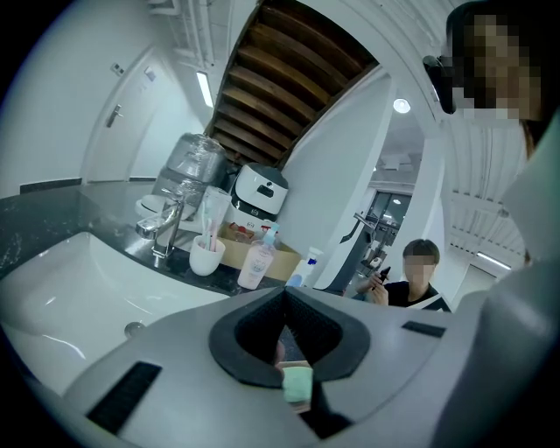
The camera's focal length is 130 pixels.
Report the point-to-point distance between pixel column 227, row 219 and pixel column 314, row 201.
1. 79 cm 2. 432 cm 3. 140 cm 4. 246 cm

1

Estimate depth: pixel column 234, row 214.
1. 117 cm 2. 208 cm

1

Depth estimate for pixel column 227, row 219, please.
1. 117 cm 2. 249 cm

1

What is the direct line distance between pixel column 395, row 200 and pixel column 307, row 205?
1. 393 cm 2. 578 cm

2

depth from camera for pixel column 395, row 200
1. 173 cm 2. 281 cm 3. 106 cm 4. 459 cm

4

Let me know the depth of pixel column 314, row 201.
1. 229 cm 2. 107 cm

2

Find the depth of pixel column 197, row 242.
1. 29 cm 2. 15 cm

1

